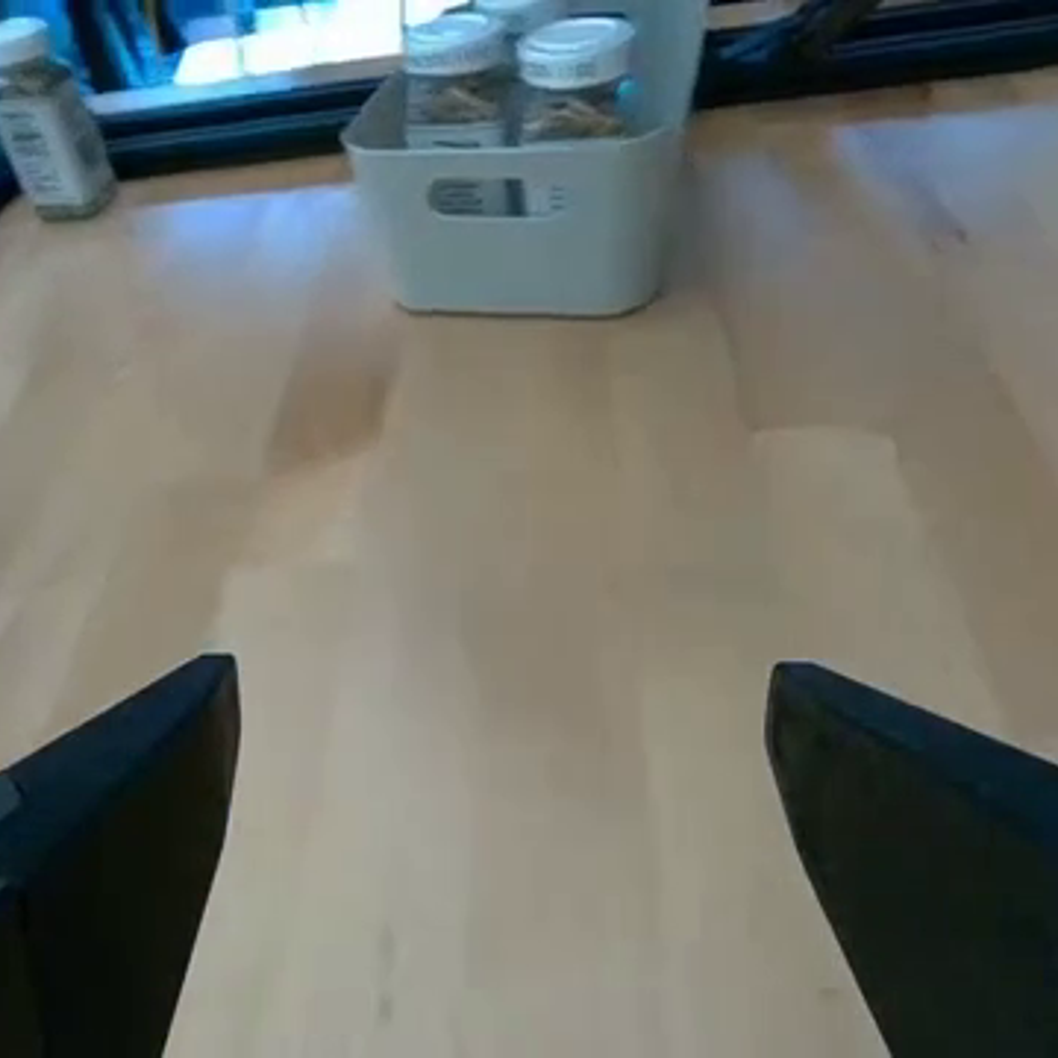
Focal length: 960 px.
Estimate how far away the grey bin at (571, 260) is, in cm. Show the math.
Physical size ~ 13.2 cm
Edges: (351, 158), (680, 158)
Apparent size = 680 - 351 = 329 px
Depth = focal length * physical size / apparent size = 960 * 13.2 / 329 = 38.5 cm
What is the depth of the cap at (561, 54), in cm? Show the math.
Physical size ~ 4.0 cm
Edges: (518, 54), (627, 54)
Apparent size = 627 - 518 = 109 px
Depth = focal length * physical size / apparent size = 960 * 4.0 / 109 = 35.2 cm
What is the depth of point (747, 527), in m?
0.316
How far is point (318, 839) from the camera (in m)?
0.262
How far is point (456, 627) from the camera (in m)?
0.307
